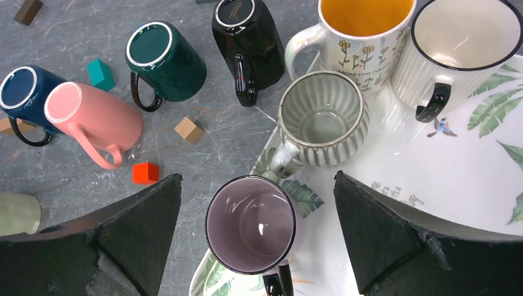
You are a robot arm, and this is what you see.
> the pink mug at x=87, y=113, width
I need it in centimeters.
I'd estimate 7.7 cm.
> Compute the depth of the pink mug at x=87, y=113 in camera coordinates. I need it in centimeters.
That's 33.7 cm.
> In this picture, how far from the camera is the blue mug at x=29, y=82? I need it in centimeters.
I'd estimate 38.5 cm.
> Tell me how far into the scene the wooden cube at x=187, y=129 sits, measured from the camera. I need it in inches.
It's about 14.6 in away.
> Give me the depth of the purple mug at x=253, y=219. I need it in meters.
The purple mug at x=253, y=219 sits about 0.329 m away.
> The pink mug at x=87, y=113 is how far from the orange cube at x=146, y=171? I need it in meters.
About 0.102 m, straight-line.
